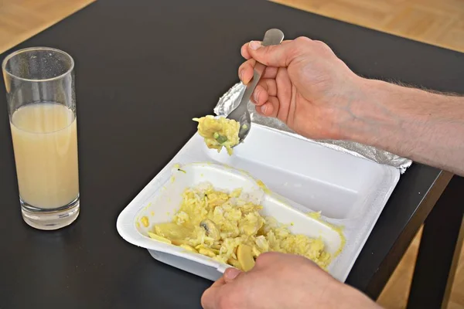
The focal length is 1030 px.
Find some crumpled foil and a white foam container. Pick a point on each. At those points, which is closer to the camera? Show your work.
Crumpled foil: pixel (333, 144), depth ≈ 96.5 cm
White foam container: pixel (286, 200), depth ≈ 87.4 cm
Comparison: 87.4 < 96.5
Closer to the camera: white foam container
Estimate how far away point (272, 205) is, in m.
0.871
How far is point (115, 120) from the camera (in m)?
0.958
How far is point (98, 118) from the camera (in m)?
0.956
